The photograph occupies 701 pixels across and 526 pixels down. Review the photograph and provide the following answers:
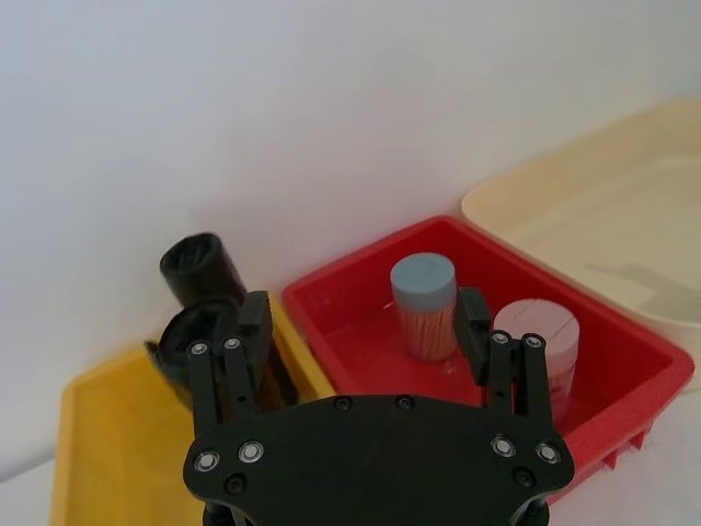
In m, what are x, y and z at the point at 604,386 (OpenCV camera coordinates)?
(0.183, 0.087, 0.307)

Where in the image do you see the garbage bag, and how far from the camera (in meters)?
[203, 272], 0.260 meters

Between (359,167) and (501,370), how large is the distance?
0.888 ft

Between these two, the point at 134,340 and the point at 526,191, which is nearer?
the point at 134,340

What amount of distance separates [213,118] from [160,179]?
5.7cm

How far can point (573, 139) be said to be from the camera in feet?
1.664

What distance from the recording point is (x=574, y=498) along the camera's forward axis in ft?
0.896

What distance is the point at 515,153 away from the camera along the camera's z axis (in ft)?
1.547

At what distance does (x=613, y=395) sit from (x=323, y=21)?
0.342m

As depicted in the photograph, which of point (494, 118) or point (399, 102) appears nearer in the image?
point (399, 102)

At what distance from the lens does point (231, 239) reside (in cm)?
34.7

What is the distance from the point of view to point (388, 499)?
94mm

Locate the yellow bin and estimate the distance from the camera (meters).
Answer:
(99, 438), 0.352 meters

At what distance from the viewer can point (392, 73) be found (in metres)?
0.363

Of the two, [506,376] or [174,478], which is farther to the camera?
[174,478]

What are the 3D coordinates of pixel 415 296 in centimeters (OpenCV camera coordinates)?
(5.1, 2.5, 33.4)

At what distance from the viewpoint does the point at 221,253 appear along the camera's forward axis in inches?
10.77

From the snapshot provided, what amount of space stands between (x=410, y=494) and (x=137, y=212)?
28.8 centimetres

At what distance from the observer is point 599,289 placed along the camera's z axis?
1.390ft
